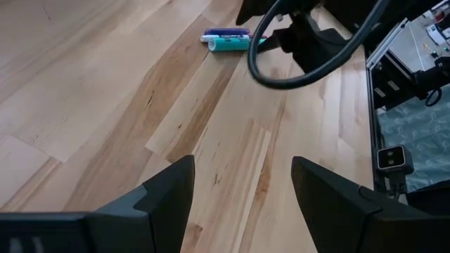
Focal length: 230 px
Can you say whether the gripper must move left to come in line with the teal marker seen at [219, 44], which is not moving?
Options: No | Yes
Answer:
Yes
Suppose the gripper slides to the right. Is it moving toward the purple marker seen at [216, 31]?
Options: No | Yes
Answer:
No
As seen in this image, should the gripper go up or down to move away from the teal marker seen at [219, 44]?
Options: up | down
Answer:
down
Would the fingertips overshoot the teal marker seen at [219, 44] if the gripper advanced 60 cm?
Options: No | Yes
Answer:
Yes
